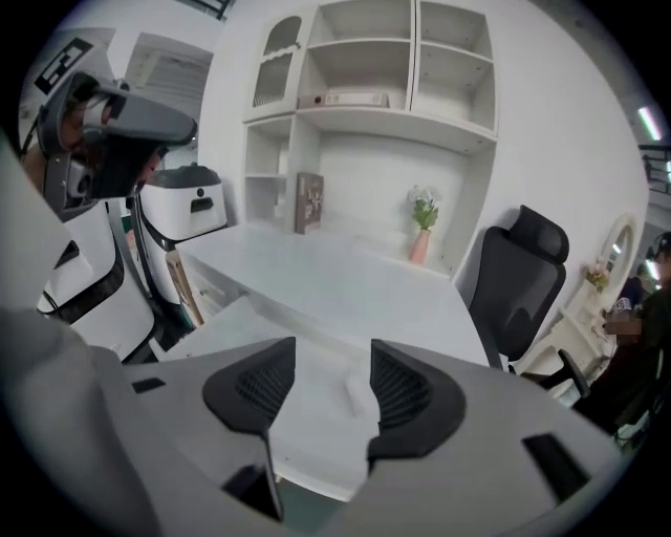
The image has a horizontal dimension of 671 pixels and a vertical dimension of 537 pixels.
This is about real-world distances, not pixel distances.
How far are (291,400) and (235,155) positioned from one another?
1.306 meters

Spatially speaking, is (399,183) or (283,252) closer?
(283,252)

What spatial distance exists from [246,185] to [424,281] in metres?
0.885

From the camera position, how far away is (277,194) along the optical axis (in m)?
0.905

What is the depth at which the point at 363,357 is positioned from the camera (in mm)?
352

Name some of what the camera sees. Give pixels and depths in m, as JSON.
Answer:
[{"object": "pink vase", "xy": [419, 246], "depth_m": 0.563}, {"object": "pulled-out drawer", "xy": [242, 325], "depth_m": 0.381}]

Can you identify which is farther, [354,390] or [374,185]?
[374,185]

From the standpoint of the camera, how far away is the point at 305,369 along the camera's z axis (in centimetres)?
31.4

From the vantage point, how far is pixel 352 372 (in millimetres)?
319

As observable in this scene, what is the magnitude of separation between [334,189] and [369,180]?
18.3 centimetres

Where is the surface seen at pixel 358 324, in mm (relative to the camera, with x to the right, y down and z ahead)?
(46, 119, 302)

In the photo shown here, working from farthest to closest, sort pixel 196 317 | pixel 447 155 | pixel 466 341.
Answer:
pixel 196 317 → pixel 447 155 → pixel 466 341

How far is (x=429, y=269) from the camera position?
55.6cm

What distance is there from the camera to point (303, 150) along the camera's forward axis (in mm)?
590

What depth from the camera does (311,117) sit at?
49.1cm

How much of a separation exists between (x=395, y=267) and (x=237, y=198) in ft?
3.658

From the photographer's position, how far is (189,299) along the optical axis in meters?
0.658

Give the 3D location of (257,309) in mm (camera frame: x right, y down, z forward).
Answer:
(-225, 130, 424)
